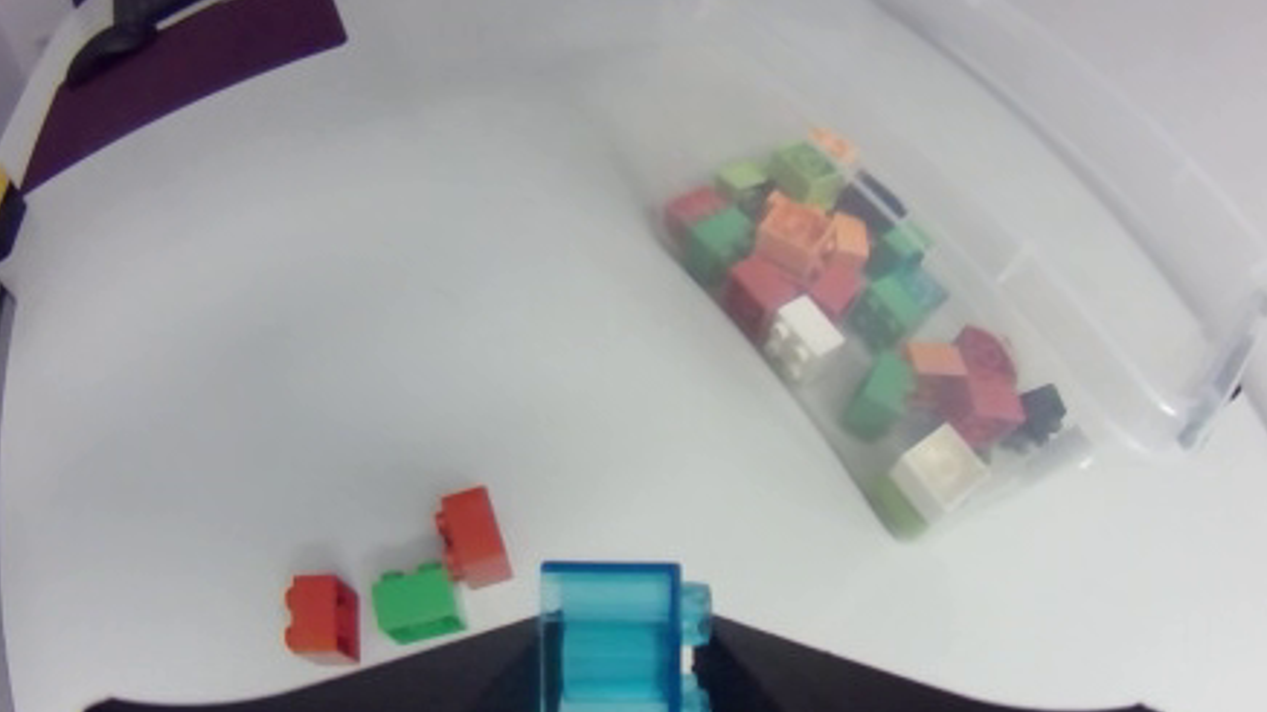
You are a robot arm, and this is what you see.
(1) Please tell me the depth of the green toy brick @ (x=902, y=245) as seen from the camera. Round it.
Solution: 20 cm
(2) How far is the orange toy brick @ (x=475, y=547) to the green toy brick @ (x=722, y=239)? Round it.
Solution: 19 cm
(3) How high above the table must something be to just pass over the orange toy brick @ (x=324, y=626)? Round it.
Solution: 3 cm
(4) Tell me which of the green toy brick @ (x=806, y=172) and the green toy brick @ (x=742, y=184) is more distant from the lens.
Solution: The green toy brick @ (x=742, y=184)
